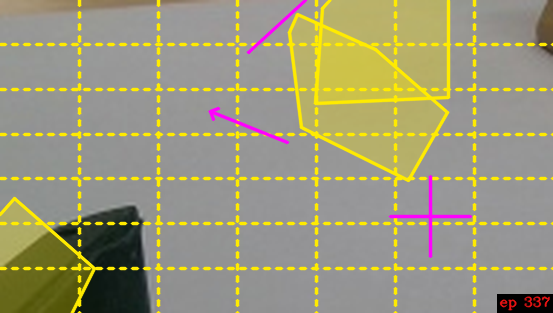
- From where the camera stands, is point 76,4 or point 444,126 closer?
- point 444,126
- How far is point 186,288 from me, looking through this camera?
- 210 mm
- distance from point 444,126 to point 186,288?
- 179 mm
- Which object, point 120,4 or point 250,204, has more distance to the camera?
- point 120,4
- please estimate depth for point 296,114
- 324 mm
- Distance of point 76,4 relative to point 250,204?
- 282 mm
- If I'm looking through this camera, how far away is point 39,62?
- 346 mm
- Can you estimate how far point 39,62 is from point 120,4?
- 151 mm
